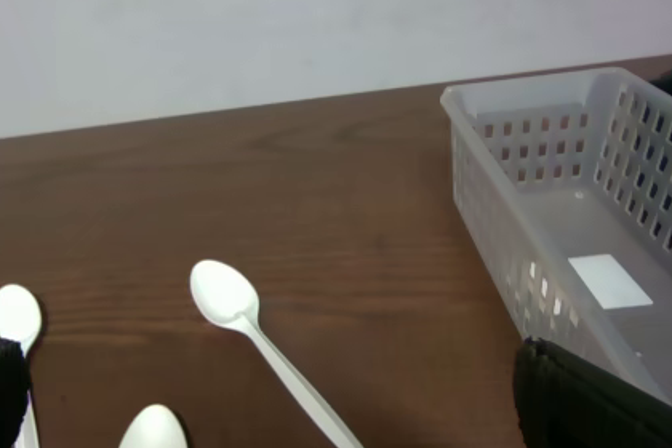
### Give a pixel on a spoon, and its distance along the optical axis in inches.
152,440, 10.1 in

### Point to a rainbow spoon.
I can't spot any rainbow spoon.

